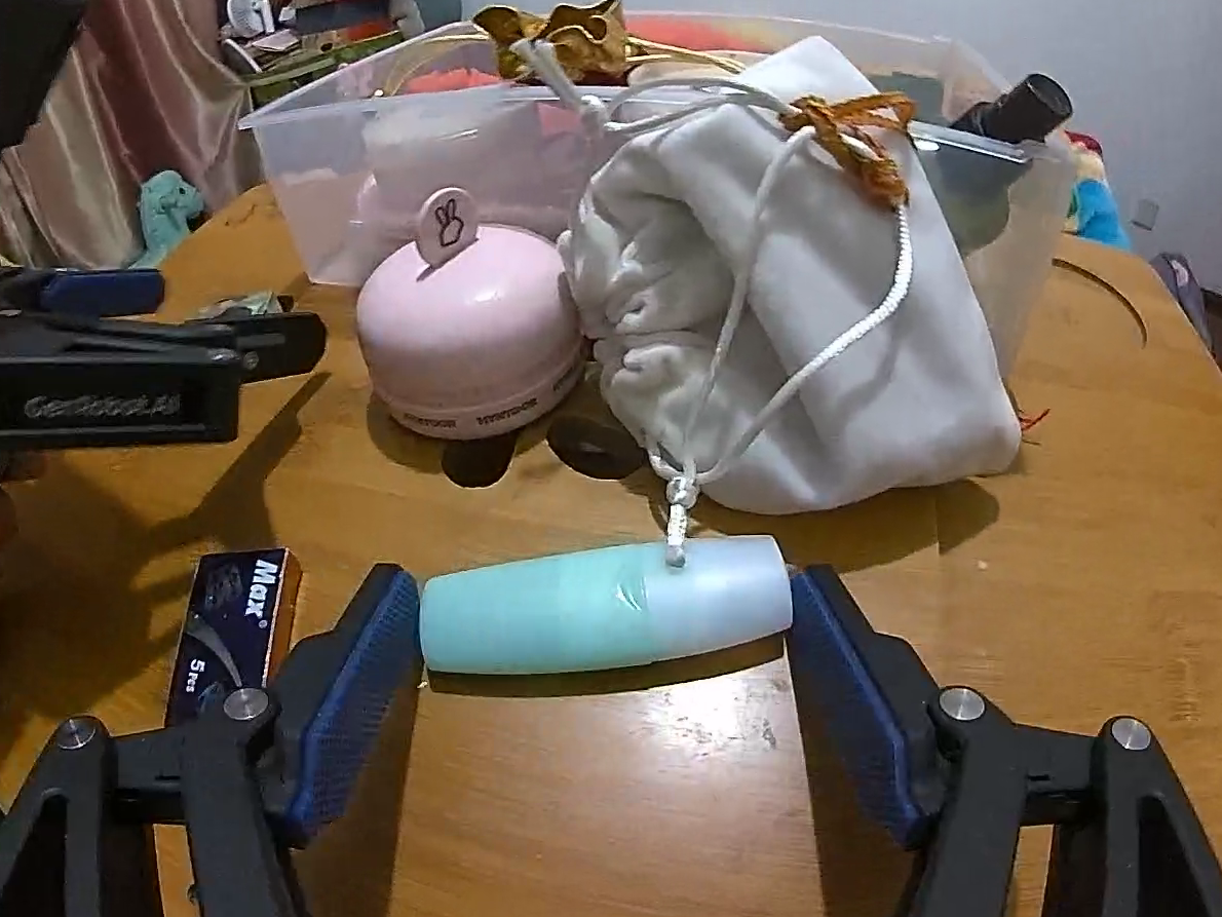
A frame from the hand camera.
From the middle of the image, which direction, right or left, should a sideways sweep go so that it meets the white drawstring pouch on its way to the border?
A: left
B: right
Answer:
B
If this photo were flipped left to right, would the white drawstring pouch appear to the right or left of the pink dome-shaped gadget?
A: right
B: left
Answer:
B
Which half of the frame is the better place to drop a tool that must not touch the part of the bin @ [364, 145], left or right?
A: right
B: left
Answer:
A
